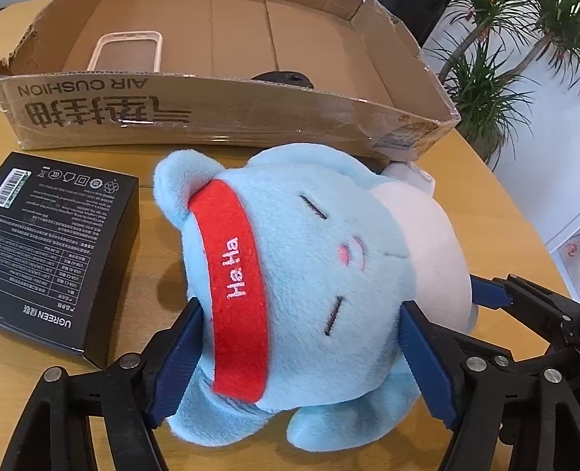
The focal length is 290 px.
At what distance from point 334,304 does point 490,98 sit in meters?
1.51

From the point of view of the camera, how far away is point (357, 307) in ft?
0.33

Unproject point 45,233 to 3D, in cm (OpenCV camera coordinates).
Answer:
(-11.5, 0.0, 10.3)

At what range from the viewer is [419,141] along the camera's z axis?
262 millimetres

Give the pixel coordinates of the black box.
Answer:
(42, 255)

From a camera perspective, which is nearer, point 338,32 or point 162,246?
point 162,246

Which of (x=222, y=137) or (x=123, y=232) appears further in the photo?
(x=222, y=137)

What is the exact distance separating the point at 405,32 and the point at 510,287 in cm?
34.6

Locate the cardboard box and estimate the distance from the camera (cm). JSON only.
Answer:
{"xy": [223, 118], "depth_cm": 19.3}

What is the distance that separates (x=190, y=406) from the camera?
0.330 feet

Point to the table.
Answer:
(14,379)

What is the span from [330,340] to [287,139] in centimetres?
17.9

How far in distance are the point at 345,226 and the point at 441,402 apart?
68 millimetres

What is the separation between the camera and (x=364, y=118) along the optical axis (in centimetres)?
21.6

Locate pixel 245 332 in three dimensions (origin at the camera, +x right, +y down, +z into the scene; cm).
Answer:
(-1.4, 3.1, 9.1)

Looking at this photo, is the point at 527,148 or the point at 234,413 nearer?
the point at 234,413

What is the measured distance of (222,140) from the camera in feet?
0.72

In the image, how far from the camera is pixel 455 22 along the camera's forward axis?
1.10m

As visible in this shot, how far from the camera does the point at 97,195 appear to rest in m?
0.13

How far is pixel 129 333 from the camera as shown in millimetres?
135
